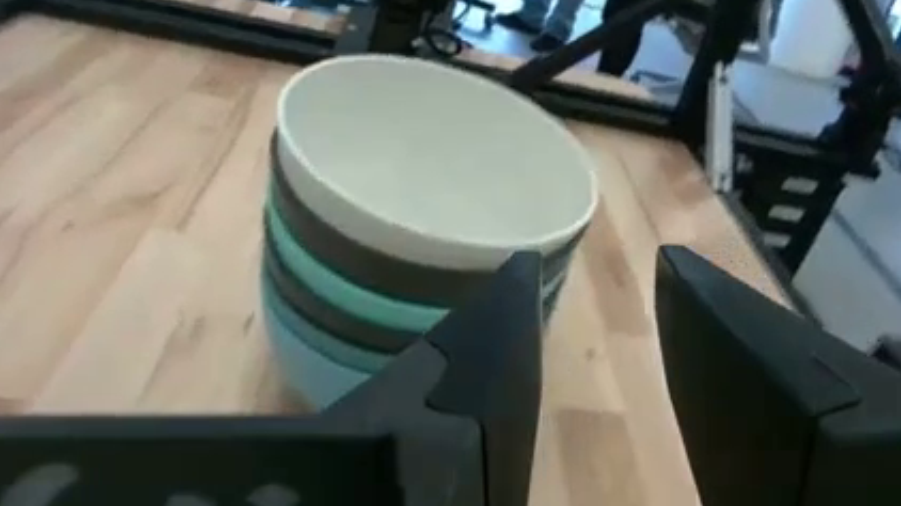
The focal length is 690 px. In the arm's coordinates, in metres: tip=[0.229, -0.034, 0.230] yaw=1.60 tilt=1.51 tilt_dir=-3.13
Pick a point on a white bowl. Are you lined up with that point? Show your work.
White bowl: at (436, 169)
Where the gripper would land, going straight down: below the picture
Offset right in the picture ≈ -0.034 m
Offset up in the picture ≈ 0.247 m
Picture right, in the arm's axes = (cos(yaw), sin(yaw)) = (cos(1.60), sin(1.60)) = (-0.029, 1.000)
Picture up, in the arm's axes = (-sin(yaw), cos(yaw)) = (-1.000, -0.029)
Move = offset right · picture right + offset up · picture up = -0.034 · (-0.029, 1.000) + 0.247 · (-1.000, -0.029) = (-0.246, -0.041) m
New position = tip + move = (0.229, -0.034) + (-0.246, -0.041) = (-0.017, -0.075) m
Length of the move = √((-0.246)² + (-0.041)²) = 0.249 m
Lined up (within 0.02 m)? 0.249 ≥ 0.02, so no
